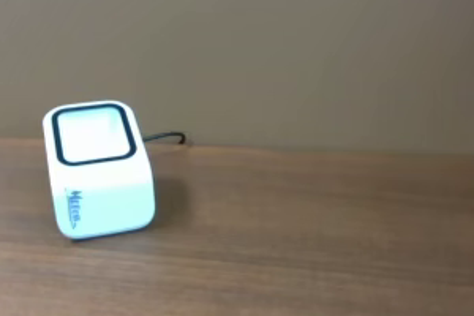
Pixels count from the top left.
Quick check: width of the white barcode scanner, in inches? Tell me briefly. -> Best guess: 3.4 inches.
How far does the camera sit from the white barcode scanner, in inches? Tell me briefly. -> The camera is 17.9 inches from the white barcode scanner.
